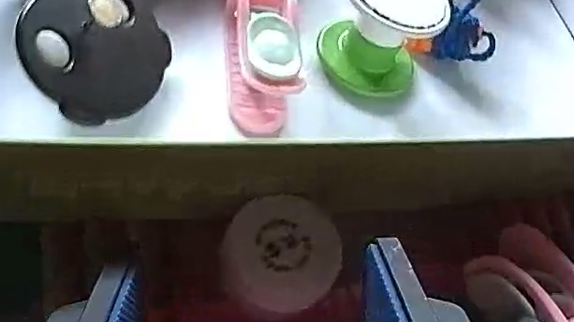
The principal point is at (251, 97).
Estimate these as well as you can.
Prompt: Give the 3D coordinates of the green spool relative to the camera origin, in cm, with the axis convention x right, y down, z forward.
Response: [3.5, -2.2, 16.1]

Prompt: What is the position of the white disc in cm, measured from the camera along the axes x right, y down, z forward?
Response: [0.6, 3.2, 12.4]

